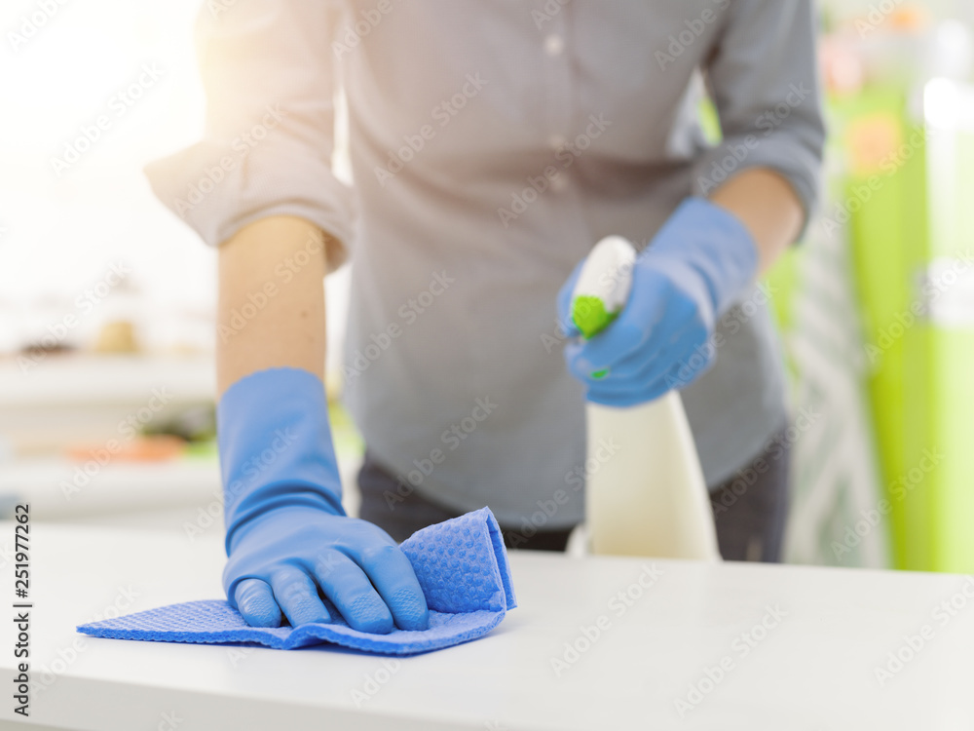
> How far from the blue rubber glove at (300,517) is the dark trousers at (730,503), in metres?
approx. 0.521 metres
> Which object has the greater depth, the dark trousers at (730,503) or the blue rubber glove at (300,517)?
the dark trousers
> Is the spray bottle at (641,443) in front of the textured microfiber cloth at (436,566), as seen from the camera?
no
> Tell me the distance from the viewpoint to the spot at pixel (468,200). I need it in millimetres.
approx. 1317 millimetres
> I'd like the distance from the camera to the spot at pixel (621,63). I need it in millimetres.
approx. 1289 millimetres
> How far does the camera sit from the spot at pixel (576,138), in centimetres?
approx. 129.5 centimetres
